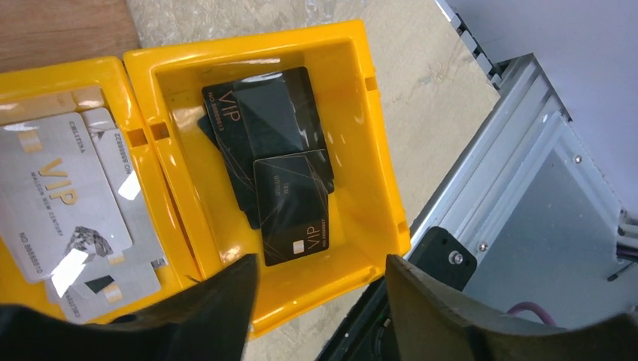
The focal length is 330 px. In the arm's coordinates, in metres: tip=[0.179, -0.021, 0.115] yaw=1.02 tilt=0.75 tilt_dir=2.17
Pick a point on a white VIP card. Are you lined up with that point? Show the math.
White VIP card: at (123, 287)
Spot straight below the gripper: (279, 207)
Gap right in the picture ~ -0.099 m
Gap up in the picture ~ -0.045 m
Picture right, in the arm's axes = (cos(yaw), sin(yaw)) = (cos(1.02), sin(1.02)) = (0.523, 0.852)
Picture up, in the arm's axes = (-sin(yaw), cos(yaw)) = (-0.852, 0.523)
Move = gap right * picture right + gap up * picture up = -0.099 * (0.523, 0.852) + (-0.045) * (-0.852, 0.523) = (-0.013, -0.108) m
Target = tip + move = (0.179, -0.021) + (-0.013, -0.108) = (0.166, -0.129) m
Length of the move = sqrt((-0.013)**2 + (-0.108)**2) = 0.109 m
Lined up (within 0.02 m)? 0.109 >= 0.02, so no
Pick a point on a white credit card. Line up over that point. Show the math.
White credit card: at (60, 217)
Spot straight below the gripper: (279, 207)
Gap right in the picture ~ -0.125 m
Gap up in the picture ~ 0.003 m
Picture right, in the arm's axes = (cos(yaw), sin(yaw)) = (cos(1.02), sin(1.02)) = (0.523, 0.852)
Picture up, in the arm's axes = (-sin(yaw), cos(yaw)) = (-0.852, 0.523)
Move = gap right * picture right + gap up * picture up = -0.125 * (0.523, 0.852) + 0.003 * (-0.852, 0.523) = (-0.068, -0.105) m
Target = tip + move = (0.179, -0.021) + (-0.068, -0.105) = (0.111, -0.126) m
Length of the move = sqrt((-0.068)**2 + (-0.105)**2) = 0.125 m
Lined up before moving (within 0.02 m)? 0.125 >= 0.02, so no
